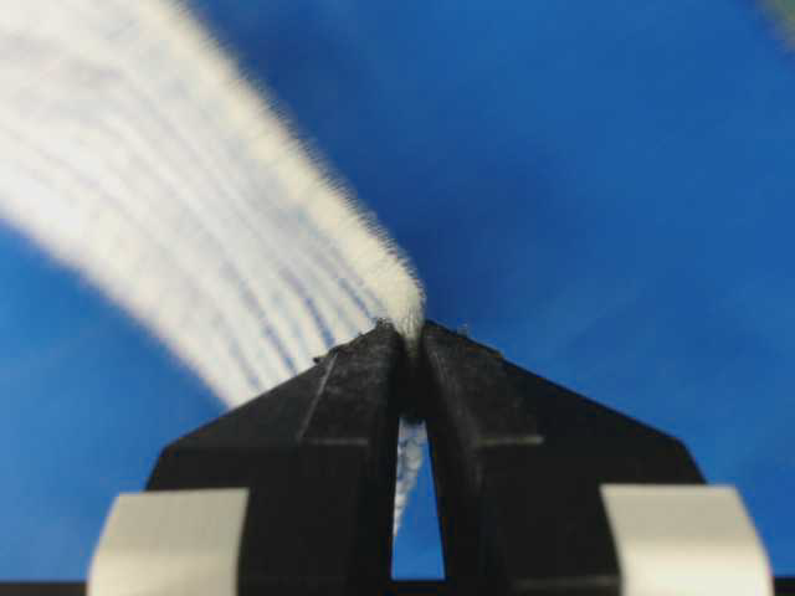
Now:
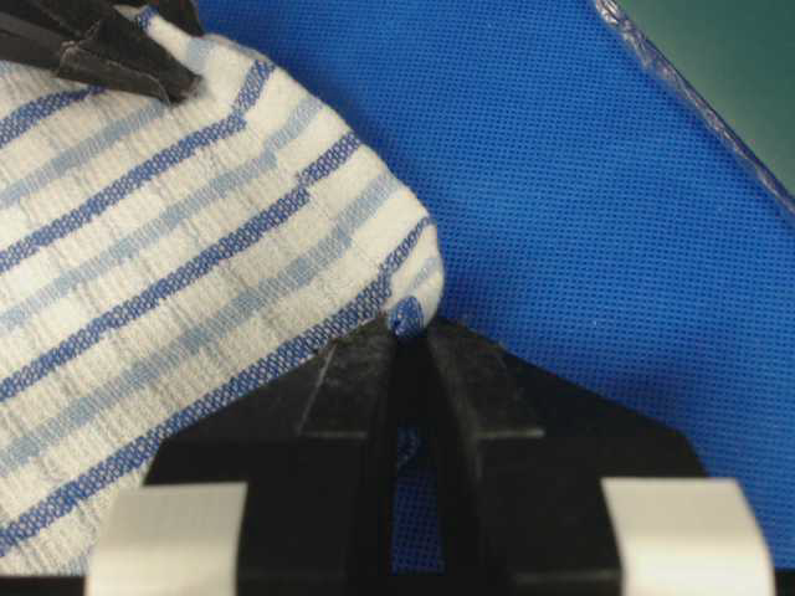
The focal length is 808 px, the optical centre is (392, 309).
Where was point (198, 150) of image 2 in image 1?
out of view
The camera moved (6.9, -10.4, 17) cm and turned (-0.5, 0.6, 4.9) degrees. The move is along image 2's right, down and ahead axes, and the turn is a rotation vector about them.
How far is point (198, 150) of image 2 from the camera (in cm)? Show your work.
Same point in image 1: out of view, so can't triangulate
Depth by eye ≈ 17.0 cm
